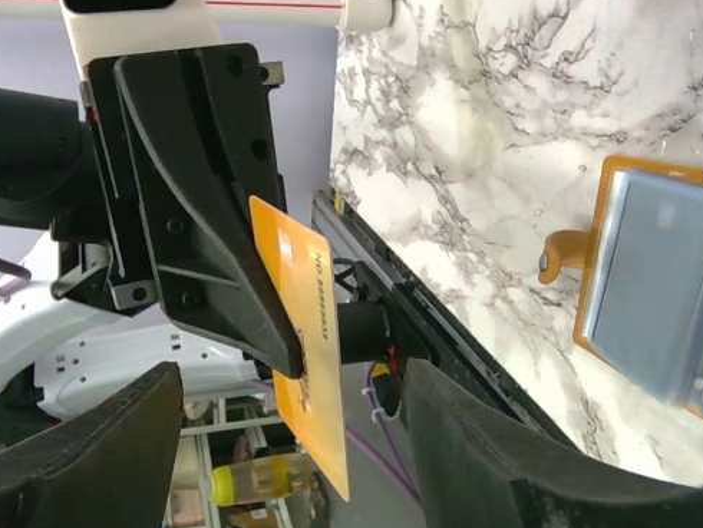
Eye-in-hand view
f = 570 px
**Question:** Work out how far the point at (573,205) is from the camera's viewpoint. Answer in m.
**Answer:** roughly 0.324m

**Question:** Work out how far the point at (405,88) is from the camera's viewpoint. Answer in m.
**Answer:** roughly 0.513m

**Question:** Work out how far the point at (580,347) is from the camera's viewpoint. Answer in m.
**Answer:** roughly 0.326m

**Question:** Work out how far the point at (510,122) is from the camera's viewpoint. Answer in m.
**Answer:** roughly 0.374m

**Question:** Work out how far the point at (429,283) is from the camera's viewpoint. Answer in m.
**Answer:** roughly 0.498m

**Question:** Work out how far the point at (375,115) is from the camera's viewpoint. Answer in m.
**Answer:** roughly 0.586m

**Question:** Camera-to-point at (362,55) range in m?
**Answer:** roughly 0.603m

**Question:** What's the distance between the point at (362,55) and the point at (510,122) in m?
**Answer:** roughly 0.278m

